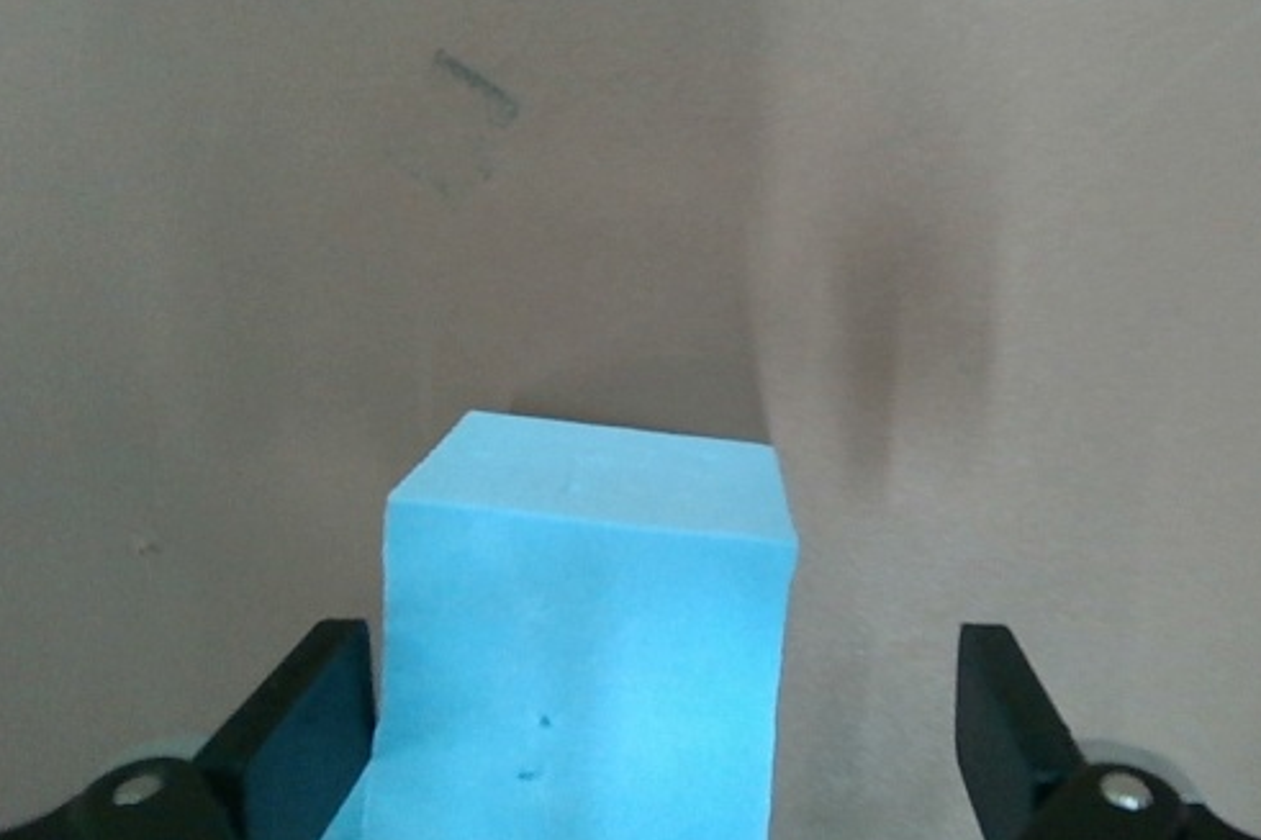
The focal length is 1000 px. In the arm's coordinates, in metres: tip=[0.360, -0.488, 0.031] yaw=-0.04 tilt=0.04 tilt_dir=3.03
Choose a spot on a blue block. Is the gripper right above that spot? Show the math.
Blue block: at (586, 669)
Going straight down, the gripper lands at: (664, 680)
Gap right in the image ≈ -0.009 m
Gap up in the image ≈ 0.013 m
Image right, in the arm's axes = (cos(yaw), sin(yaw)) = (cos(-0.04), sin(-0.04)) = (0.999, -0.040)
Image up, in the arm's axes = (-sin(yaw), cos(yaw)) = (0.040, 0.999)
Move = gap right * image right + gap up * image up = -0.009 * (0.999, -0.040) + 0.013 * (0.040, 0.999) = (-0.008, 0.013) m
New position = tip + move = (0.360, -0.488) + (-0.008, 0.013) = (0.352, -0.475) m
Length of the move = sqrt((-0.008)^2 + 0.013^2) = 0.015 m
Lined up (within 0.02 m)? 0.015 < 0.02, so yes
